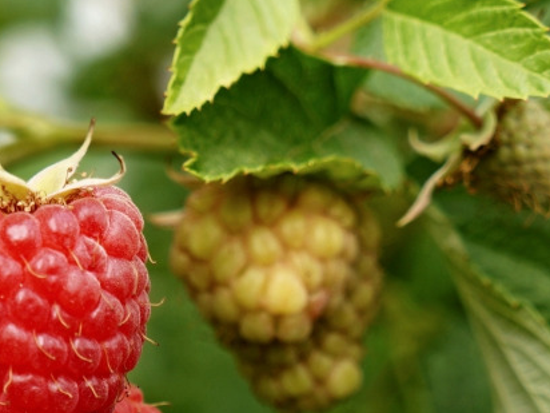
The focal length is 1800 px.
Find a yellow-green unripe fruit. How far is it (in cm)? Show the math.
Position in the image: (283, 282)
Edges: (235, 178), (337, 400)
Span in the image = √((337 - 235)² + (400 - 178)²) = 244 px
Real span ≈ 2.2 cm
Distance = focal length × real span / span in the image = 1800 × 2.2 / 244 = 16.2 cm
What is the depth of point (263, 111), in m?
0.16
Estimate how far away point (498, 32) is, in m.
0.14
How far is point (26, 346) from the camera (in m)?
0.13
